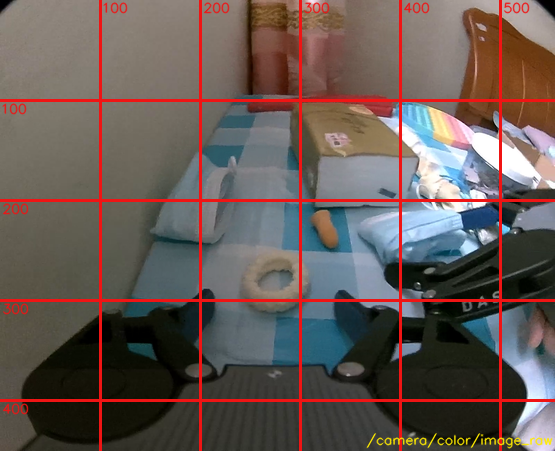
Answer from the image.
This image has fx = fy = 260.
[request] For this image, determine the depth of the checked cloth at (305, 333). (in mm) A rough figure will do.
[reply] approximately 146mm
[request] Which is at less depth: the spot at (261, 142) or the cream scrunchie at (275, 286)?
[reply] the cream scrunchie at (275, 286)
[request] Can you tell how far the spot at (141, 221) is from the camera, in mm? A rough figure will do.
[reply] approximately 181mm
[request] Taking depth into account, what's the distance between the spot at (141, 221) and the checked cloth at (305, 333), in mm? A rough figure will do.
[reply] approximately 144mm
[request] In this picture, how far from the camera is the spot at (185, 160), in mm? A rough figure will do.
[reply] approximately 260mm
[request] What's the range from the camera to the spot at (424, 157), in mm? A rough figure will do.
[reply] approximately 266mm
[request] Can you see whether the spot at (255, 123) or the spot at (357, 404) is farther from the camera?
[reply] the spot at (255, 123)
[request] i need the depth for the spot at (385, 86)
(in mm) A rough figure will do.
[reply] approximately 971mm
